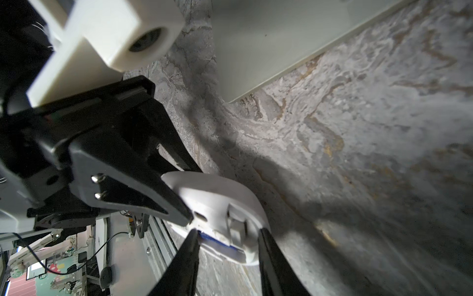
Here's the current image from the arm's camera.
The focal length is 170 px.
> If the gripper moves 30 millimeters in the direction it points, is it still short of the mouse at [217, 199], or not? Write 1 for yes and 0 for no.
0
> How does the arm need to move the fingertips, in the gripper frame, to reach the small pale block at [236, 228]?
Right by 4 millimeters, up by 2 millimeters, forward by 5 millimeters
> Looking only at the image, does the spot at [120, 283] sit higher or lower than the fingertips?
Lower
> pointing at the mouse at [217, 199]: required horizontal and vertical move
Left by 8 millimeters, up by 15 millimeters
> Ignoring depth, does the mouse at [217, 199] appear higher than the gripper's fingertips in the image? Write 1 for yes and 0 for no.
1
